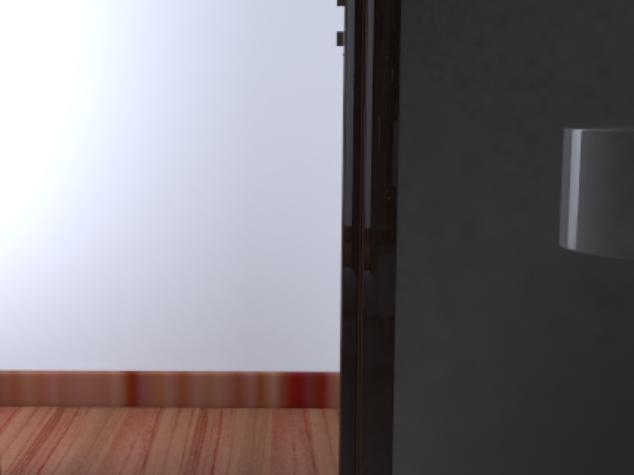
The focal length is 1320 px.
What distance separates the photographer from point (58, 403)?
3938mm

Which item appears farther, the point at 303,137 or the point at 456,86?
the point at 303,137

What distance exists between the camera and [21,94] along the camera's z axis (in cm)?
387

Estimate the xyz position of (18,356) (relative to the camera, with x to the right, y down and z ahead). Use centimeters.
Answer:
(-91, 36, 394)

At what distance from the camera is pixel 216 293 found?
12.9 ft

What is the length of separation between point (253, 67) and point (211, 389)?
964 mm

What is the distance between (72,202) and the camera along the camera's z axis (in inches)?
154

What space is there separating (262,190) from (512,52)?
1680 mm

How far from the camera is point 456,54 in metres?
2.32

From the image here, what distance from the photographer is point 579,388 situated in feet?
7.82

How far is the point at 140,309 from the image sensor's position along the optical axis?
3.94m

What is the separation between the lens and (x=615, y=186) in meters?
1.76

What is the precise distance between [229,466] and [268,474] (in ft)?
0.39

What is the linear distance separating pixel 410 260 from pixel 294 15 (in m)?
1.68

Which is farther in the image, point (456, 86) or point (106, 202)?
point (106, 202)

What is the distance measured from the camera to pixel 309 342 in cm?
397

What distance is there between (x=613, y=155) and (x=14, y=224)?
8.23ft

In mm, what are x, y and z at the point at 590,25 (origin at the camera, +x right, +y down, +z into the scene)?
(466, -360, 2325)

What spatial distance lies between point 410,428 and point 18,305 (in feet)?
6.18

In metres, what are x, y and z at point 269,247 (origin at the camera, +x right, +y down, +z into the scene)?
(-0.14, 0.03, 3.94)
